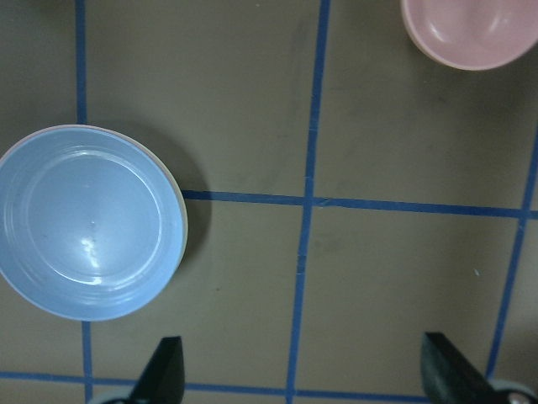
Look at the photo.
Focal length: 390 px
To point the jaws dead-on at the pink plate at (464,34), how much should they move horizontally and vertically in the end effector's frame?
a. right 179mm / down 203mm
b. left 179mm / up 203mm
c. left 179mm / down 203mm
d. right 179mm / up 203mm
d
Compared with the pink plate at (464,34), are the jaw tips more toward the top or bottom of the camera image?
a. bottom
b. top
a
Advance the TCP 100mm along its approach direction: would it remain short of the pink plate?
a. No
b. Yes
b
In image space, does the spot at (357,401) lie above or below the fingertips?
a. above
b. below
b
